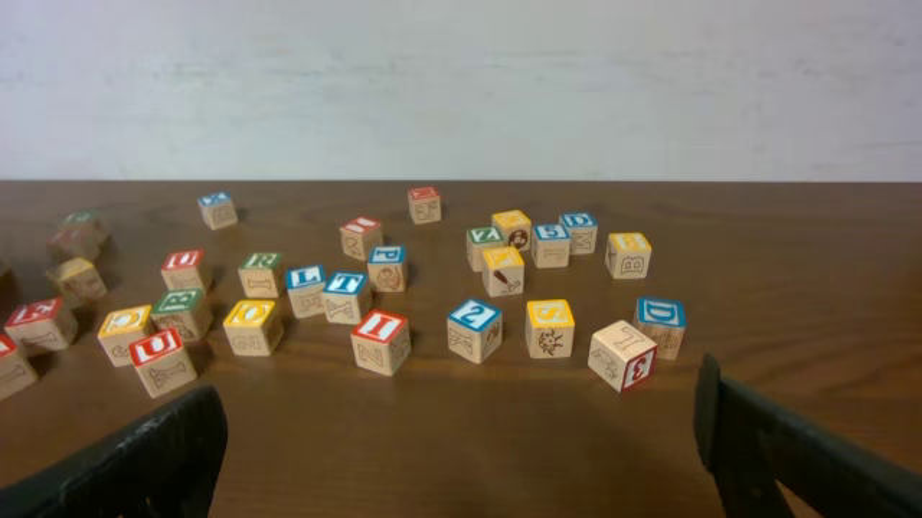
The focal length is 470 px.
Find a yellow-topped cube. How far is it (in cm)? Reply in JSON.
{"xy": [628, 252], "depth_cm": 40.3}
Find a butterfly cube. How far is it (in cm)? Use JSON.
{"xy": [476, 318], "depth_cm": 32.9}
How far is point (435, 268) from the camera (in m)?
0.442
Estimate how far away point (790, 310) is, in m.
0.372
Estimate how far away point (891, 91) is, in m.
0.521
